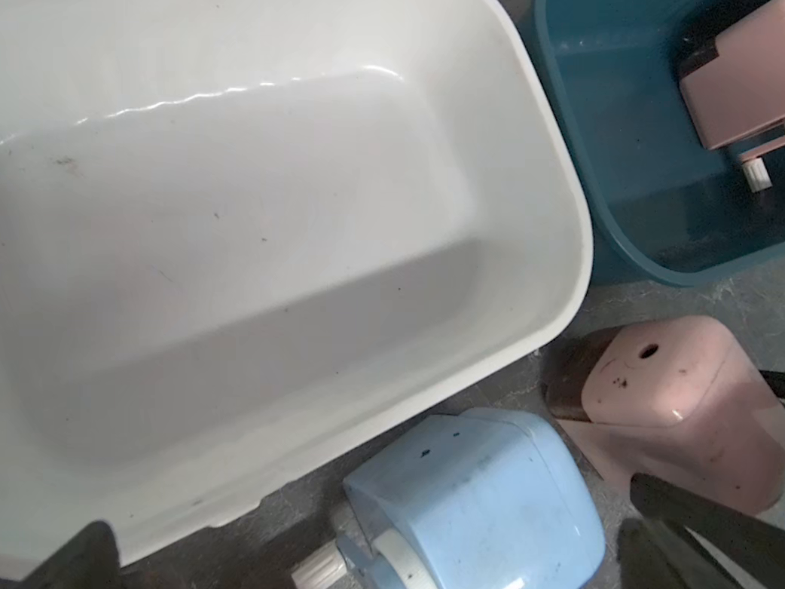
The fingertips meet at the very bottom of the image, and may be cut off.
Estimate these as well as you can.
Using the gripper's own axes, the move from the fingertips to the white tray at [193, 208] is 73 mm to the left, 11 mm up and 145 mm forward.
